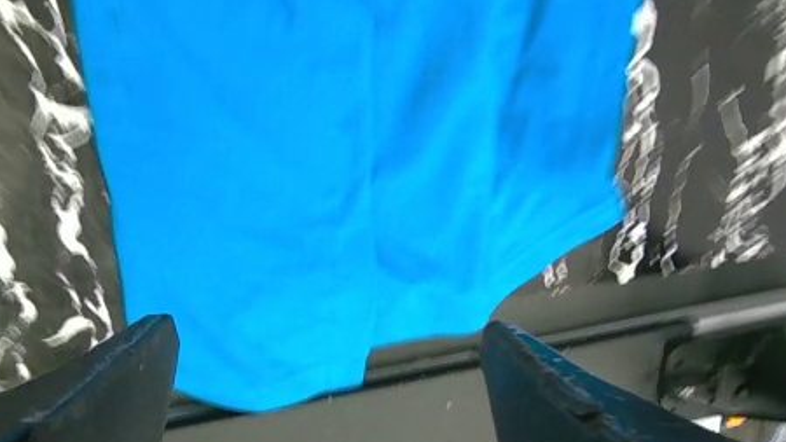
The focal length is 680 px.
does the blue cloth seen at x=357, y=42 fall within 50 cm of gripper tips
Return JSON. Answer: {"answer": true}
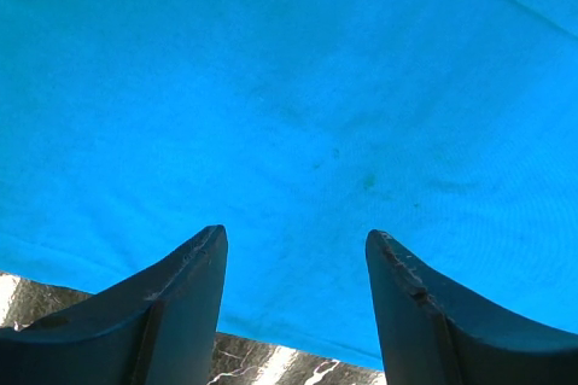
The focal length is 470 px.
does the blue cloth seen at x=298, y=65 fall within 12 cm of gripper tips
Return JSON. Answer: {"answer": true}
